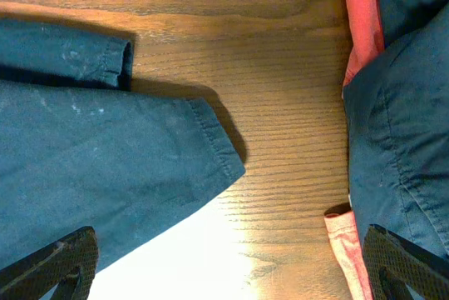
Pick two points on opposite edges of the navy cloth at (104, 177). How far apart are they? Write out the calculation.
Real size ≈ 17.1 cm
Edges: (104, 36), (104, 267)
Size in the image = 267 - 36 = 231 px
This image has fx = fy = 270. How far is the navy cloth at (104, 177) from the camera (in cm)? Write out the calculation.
Distance from the camera = focal length × real size / size in the image = 270 × 17.1 / 231 = 20.0 cm
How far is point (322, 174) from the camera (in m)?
0.214
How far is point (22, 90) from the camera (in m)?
0.186
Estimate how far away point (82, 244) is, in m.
0.088
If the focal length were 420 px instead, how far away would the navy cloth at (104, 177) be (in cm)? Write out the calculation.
Distance from the camera = focal length × real size / size in the image = 420 × 17.1 / 231 = 31.1 cm
